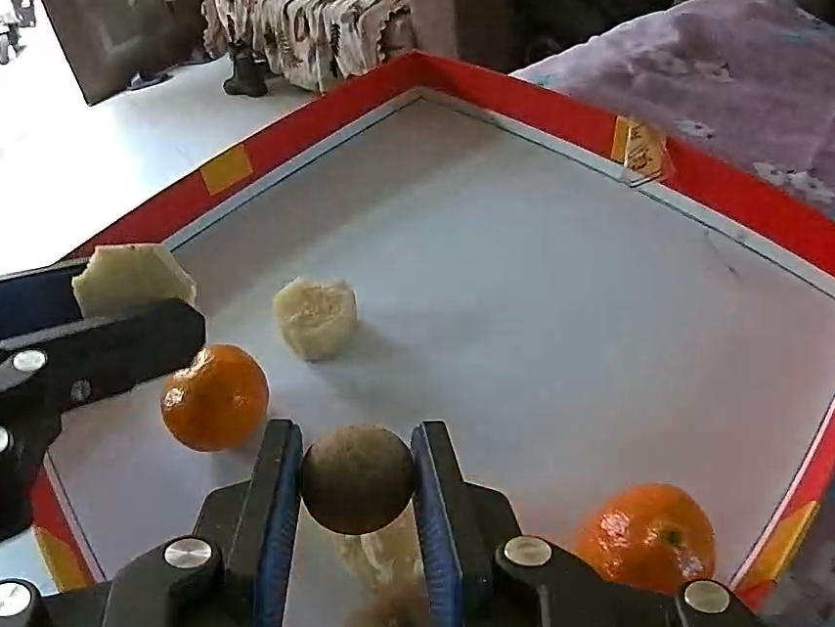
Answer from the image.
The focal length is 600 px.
Is the pale peeled fruit at [316, 314]'s width under 0.5 inches? Answer yes or no.
Answer: no
Please identify which of the orange at [218, 398] and the pale peeled fruit at [316, 314] is nearest the camera.
Answer: From the camera's viewpoint, the closer of the orange at [218, 398] and the pale peeled fruit at [316, 314] is the orange.
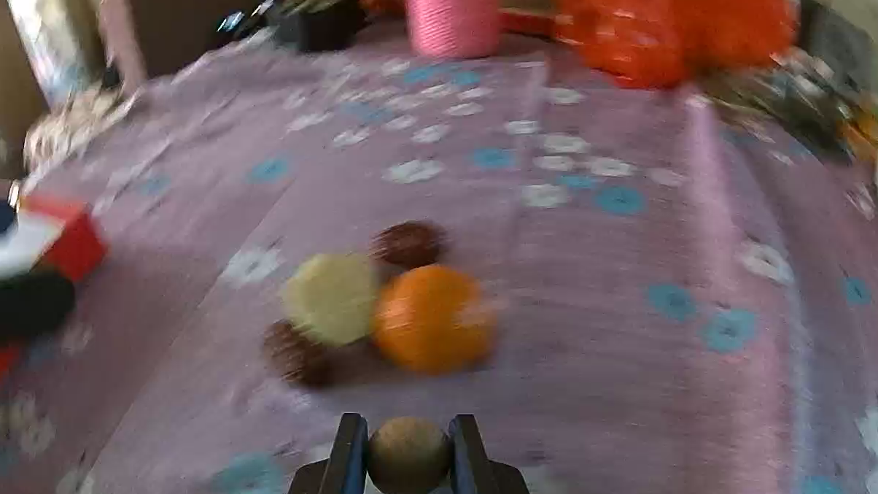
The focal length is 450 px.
Is the orange's width under 3 inches? Answer yes or no.
Answer: yes
Please identify which of the small round brown fruit at [406, 247] and the pale peeled fruit at [329, 299] is nearest the camera.
Answer: From the camera's viewpoint, the closer of the small round brown fruit at [406, 247] and the pale peeled fruit at [329, 299] is the pale peeled fruit.
